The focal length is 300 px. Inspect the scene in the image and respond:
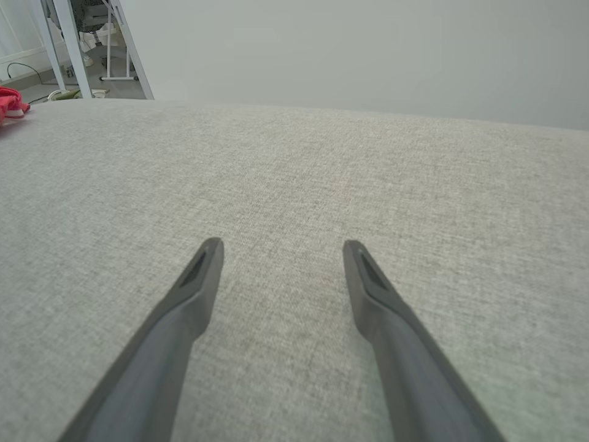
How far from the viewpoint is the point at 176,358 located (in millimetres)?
68

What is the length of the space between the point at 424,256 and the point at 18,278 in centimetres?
17.5

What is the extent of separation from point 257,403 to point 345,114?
0.23m

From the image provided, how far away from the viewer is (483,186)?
153 millimetres

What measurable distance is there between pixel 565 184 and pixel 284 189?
0.14m

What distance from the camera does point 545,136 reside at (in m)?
0.20

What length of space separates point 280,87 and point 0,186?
44.2cm

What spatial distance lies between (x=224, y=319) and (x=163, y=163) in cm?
13.5

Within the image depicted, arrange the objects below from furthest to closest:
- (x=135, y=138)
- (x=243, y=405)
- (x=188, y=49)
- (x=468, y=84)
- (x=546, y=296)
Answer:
(x=188, y=49)
(x=468, y=84)
(x=135, y=138)
(x=546, y=296)
(x=243, y=405)

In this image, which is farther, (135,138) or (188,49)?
(188,49)

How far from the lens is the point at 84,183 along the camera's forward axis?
0.608ft

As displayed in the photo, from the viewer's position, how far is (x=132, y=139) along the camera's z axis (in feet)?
0.78

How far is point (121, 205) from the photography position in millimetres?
161

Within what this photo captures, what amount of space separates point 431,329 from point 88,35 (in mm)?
3053

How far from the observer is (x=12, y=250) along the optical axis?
140mm

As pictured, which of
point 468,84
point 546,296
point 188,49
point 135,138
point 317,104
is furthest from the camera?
point 188,49

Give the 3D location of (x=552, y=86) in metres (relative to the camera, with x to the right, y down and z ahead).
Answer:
(0.306, -0.159, 0.365)

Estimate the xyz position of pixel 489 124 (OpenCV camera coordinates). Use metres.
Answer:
(0.137, -0.068, 0.218)

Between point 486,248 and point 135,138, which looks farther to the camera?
point 135,138

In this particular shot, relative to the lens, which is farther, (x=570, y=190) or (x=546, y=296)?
(x=570, y=190)

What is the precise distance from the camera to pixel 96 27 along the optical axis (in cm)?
206.2

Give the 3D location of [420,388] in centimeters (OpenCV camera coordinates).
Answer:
(2.5, 3.3, 6.0)

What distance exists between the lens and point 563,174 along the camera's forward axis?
0.523 ft
